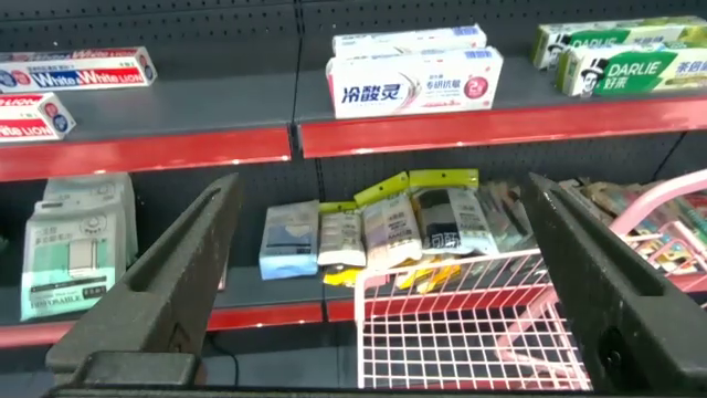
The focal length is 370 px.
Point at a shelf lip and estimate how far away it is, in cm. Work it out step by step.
Location: (622, 117)
Edges: (503, 109), (505, 142)
Size in pixels = sqrt((505 - 503)^2 + (142 - 109)^2) = 33 px
True size ≈ 4.0 cm
Distance from the camera = focal length * true size / size in pixels = 370 * 4.0 / 33 = 44.8 cm
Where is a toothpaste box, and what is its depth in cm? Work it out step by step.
Location: (112, 67)
Edges: (77, 51), (78, 88)
Size in pixels = sqrt((78 - 77)^2 + (88 - 51)^2) = 37 px
True size ≈ 5.0 cm
Distance from the camera = focal length * true size / size in pixels = 370 * 5.0 / 37 = 50.0 cm
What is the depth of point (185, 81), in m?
0.528
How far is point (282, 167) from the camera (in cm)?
85.4
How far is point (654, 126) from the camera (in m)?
0.462
